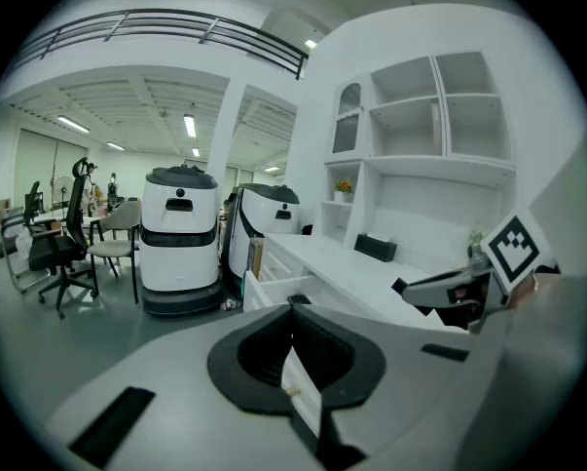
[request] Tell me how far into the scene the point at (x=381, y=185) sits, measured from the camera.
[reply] 843mm from the camera.
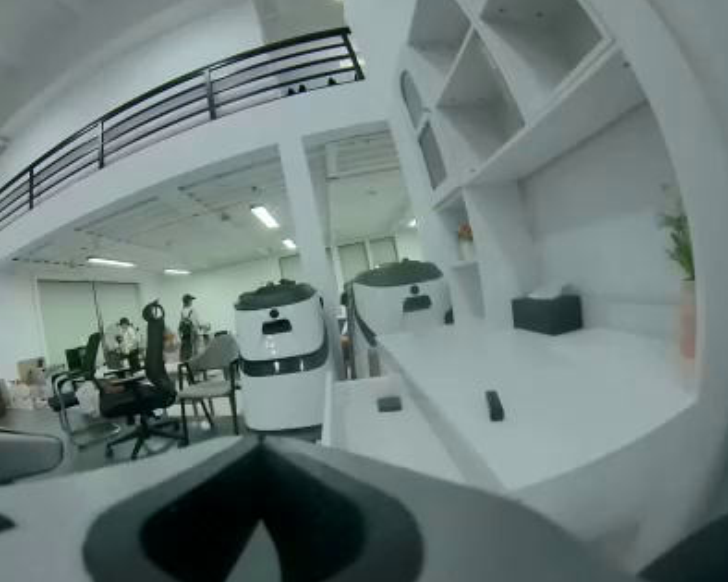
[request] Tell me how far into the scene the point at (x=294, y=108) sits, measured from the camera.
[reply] 2242mm from the camera.
